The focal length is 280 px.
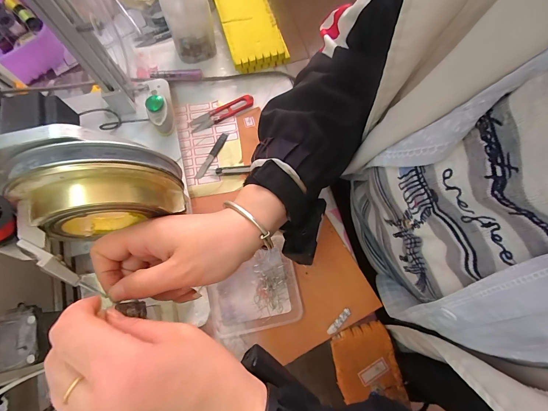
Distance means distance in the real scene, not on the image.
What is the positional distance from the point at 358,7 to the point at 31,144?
0.882ft

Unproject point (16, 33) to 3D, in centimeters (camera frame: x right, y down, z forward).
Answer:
(-39.7, -26.5, 43.7)

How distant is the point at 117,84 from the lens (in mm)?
358

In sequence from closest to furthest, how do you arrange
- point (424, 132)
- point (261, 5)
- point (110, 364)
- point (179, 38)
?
point (110, 364) → point (424, 132) → point (179, 38) → point (261, 5)

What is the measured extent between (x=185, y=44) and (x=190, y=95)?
6.9cm

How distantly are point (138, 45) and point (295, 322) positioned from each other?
48.0cm

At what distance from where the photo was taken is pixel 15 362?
9.18 inches

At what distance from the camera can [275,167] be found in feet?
0.81

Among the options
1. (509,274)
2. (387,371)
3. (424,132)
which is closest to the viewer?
(509,274)

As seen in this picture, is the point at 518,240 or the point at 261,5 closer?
the point at 518,240

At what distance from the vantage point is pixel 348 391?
31.4 centimetres

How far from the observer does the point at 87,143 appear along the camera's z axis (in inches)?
7.34

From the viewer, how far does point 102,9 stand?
45.3 cm

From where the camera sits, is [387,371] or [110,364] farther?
[387,371]

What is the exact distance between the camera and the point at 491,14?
0.515 feet

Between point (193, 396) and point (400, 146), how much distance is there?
0.731 feet

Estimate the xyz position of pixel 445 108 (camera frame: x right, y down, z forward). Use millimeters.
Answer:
(116, -66, 192)

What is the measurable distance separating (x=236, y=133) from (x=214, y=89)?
85mm

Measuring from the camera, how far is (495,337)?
0.19 metres

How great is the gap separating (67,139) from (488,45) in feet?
0.85

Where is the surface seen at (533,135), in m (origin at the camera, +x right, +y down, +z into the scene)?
(0.151, -0.040, 0.165)

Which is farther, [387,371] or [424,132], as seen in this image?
[387,371]

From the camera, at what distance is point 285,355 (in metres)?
0.33
